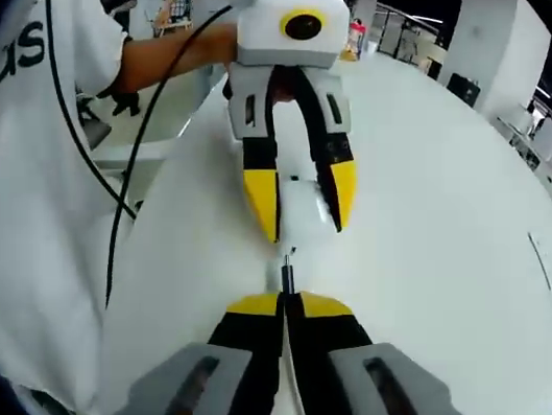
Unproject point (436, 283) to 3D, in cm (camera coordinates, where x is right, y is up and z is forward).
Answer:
(14.1, -7.0, 14.9)

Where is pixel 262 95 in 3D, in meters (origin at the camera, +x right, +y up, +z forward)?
(-0.010, 0.079, 0.142)

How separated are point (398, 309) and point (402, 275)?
0.031 m

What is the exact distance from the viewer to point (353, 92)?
426 millimetres

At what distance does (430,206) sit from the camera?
0.211 m

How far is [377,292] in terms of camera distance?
14.5 centimetres

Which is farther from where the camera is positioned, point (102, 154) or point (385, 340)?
point (102, 154)

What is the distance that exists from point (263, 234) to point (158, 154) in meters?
0.292

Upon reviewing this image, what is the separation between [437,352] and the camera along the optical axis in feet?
0.353

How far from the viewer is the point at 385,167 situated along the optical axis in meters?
0.247

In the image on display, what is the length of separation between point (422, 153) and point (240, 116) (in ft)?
0.982

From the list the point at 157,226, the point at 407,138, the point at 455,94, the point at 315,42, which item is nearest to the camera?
the point at 315,42

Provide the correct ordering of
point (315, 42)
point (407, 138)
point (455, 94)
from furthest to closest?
point (455, 94), point (407, 138), point (315, 42)

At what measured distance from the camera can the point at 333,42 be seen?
0.379 ft

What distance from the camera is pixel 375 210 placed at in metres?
0.199

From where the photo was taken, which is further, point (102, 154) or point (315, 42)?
point (102, 154)

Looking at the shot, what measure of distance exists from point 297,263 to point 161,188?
0.471ft

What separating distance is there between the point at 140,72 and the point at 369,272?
1.015ft

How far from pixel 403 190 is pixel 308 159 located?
0.384ft

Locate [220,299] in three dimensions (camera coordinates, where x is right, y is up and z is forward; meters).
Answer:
(-0.037, -0.061, 0.135)

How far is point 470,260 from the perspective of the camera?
0.535 ft

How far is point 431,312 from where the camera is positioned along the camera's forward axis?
0.433ft
